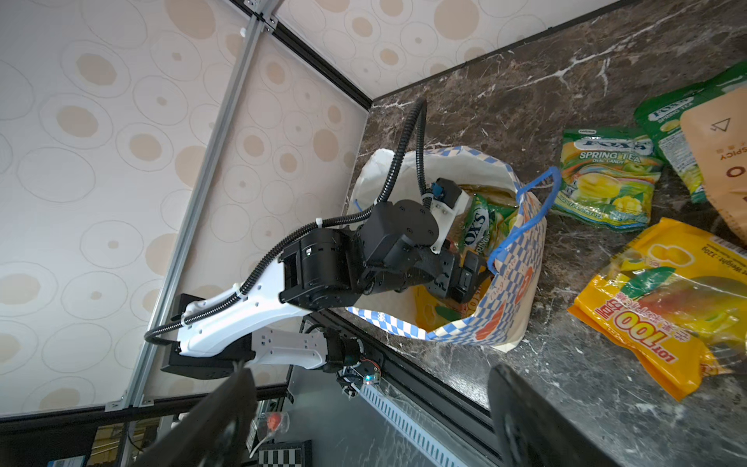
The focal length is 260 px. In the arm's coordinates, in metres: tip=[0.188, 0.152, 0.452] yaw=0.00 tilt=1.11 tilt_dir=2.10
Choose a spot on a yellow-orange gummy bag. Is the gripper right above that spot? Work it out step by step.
Yellow-orange gummy bag: at (665, 300)
Spot straight below the gripper: (587, 357)
Error right in the image ≈ 0.098 m
Error up in the image ≈ 0.058 m
Image right, in the arm's axes = (cos(yaw), sin(yaw)) = (cos(0.00), sin(0.00)) = (1.000, 0.000)
Image up, in the arm's axes = (-sin(yaw), cos(yaw)) = (0.000, 1.000)
Move = error right × image right + error up × image up = 0.098 × (1.000, 0.000) + 0.058 × (0.000, 1.000) = (0.098, 0.058) m
Target = tip + move = (0.188, 0.152) + (0.098, 0.058) = (0.286, 0.210) m
Distance to move = √(0.098² + 0.058²) = 0.114 m
Lined up (within 0.02 m)? 0.114 ≥ 0.02, so no
